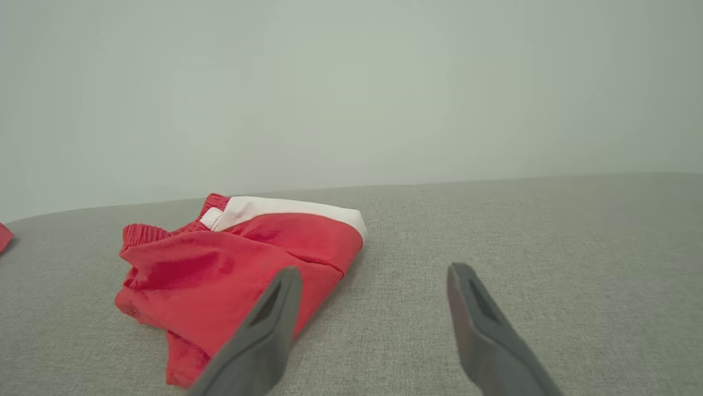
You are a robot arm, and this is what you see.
Operator: quick q: the surface at (636, 186) farther from cam than the surface at (189, 29)? Reply YES or NO.
Robot: NO.
Operator: quick q: the surface at (533, 11) farther from cam than the surface at (345, 148)? Reply YES or NO.
Robot: NO.
Operator: quick q: the surface at (23, 176) farther from cam than the surface at (608, 127)? Reply YES or NO.
Robot: YES.
Operator: What distance is the surface at (690, 308) from the camera at?
Robot: Roughly 21.6cm.
Operator: I want to know how far the surface at (690, 308) is from the surface at (189, 29).
Robot: It comes to 70.5cm.
